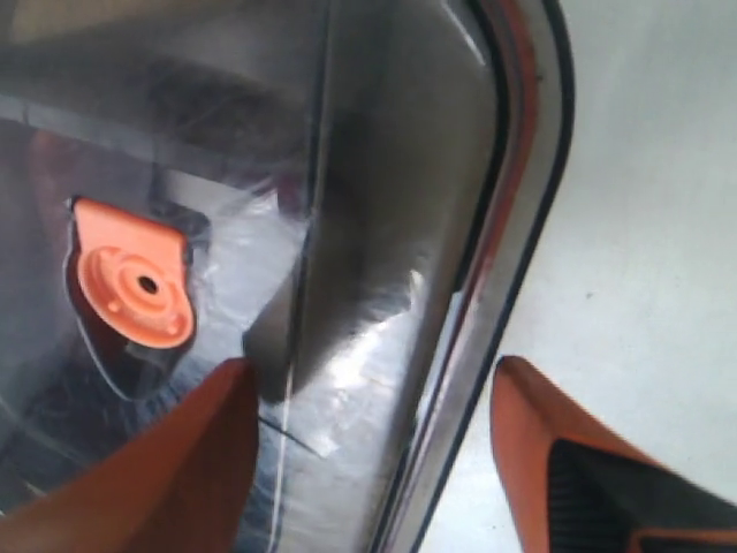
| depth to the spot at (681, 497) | 7 centimetres |
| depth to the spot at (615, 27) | 14 centimetres |
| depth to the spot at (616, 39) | 14 centimetres |
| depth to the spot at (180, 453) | 8 centimetres |
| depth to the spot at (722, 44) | 13 centimetres |
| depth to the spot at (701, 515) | 7 centimetres |
